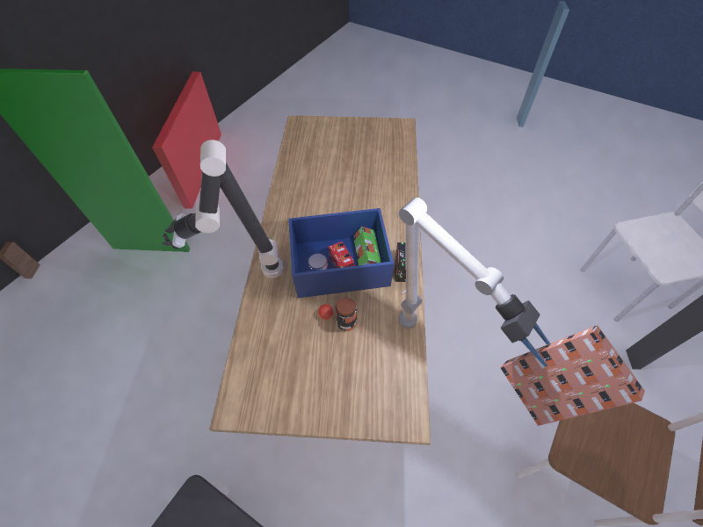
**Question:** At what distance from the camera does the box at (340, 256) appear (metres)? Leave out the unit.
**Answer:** 1.71

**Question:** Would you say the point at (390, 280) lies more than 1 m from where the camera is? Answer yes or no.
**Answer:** yes

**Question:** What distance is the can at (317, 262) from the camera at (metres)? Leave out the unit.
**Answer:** 1.75

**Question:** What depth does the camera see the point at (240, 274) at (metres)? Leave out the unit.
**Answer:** 2.72

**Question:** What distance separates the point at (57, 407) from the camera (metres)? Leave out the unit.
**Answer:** 2.23

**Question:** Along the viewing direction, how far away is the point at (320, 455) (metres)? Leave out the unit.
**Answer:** 2.07

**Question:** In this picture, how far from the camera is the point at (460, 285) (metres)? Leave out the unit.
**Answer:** 2.64

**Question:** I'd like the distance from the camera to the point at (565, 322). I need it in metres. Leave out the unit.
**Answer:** 2.47

